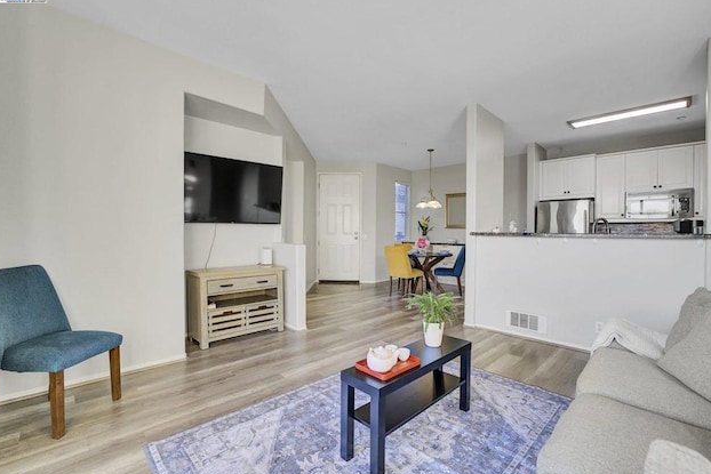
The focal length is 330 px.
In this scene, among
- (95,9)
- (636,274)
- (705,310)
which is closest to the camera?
(705,310)

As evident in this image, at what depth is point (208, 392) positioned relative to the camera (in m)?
2.32

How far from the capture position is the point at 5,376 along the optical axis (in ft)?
7.08

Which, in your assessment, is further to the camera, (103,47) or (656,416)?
(103,47)

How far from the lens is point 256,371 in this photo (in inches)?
104

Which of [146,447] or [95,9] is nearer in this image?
[146,447]

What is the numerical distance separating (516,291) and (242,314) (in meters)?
2.93

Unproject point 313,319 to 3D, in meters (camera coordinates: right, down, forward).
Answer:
(-0.53, 1.04, 4.23)

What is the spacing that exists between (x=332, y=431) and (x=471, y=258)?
276 cm

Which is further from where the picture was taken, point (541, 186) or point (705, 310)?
point (541, 186)

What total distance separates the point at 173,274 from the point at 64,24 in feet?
6.40

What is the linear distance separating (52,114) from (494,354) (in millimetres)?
3957

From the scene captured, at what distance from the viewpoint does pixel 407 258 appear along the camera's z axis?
5.60 m

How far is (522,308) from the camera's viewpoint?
11.8 ft

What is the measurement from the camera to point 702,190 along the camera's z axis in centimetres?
442

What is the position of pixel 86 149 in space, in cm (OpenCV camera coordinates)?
(-197, -64, 245)

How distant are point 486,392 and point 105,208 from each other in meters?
3.09

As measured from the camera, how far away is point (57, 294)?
234 centimetres

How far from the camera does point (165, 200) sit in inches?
111

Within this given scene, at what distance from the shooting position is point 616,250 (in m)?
3.03

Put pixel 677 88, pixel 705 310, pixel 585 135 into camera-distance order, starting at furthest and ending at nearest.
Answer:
pixel 585 135 → pixel 677 88 → pixel 705 310

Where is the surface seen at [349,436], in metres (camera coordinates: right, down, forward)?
(-0.03, 0.98, 1.63)

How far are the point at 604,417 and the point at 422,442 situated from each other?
89 cm
